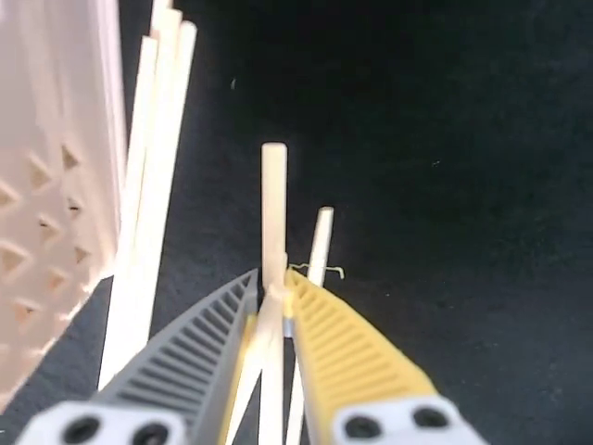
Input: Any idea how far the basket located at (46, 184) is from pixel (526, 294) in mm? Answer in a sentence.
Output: My estimate is 176 mm.
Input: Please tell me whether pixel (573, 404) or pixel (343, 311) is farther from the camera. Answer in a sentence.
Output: It's pixel (573, 404).
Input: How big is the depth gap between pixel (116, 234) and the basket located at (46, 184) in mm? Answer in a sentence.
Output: Pixel (116, 234) sits 46 mm further back.
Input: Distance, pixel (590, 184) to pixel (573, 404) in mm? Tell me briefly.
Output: 110 mm
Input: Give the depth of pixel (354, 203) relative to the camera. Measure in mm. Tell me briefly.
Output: Maybe 157 mm.
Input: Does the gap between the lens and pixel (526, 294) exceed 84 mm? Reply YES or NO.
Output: YES
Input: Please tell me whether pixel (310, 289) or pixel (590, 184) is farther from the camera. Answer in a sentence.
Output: Pixel (590, 184), it's more distant.
